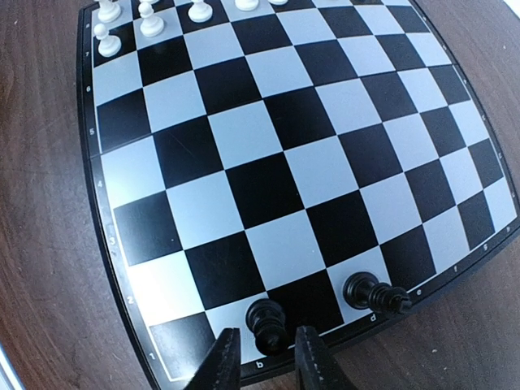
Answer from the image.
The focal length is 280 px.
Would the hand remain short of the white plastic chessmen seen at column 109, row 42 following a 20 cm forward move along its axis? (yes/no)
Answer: No
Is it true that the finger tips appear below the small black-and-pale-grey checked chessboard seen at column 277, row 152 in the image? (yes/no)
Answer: Yes.
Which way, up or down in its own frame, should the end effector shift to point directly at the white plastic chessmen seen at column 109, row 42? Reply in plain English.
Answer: In the gripper's frame, pointing straight at the white plastic chessmen seen at column 109, row 42 requires the gripper to move up.
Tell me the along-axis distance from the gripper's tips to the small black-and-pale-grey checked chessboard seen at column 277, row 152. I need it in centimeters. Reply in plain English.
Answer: Something like 7 cm.
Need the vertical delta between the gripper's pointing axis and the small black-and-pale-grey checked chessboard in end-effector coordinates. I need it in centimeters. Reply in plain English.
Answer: Just 5 cm up.
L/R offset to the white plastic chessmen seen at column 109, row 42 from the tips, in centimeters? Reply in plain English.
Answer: Roughly 10 cm left for the white plastic chessmen seen at column 109, row 42.
